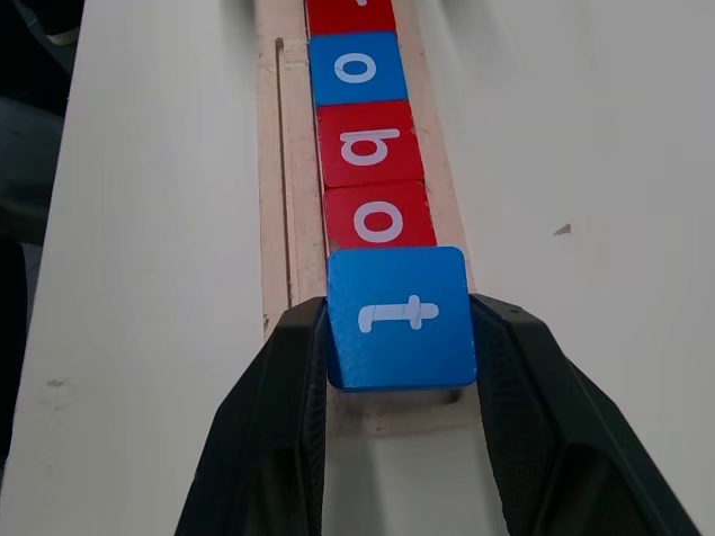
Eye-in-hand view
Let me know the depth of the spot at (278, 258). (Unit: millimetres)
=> Around 126 millimetres
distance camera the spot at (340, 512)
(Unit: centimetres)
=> Around 10.8 centimetres
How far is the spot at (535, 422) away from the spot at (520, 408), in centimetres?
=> Around 0.4 centimetres
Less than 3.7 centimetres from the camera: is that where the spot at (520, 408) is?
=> Nope
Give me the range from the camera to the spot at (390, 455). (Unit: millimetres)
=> Around 112 millimetres
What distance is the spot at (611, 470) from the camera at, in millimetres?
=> Around 58 millimetres
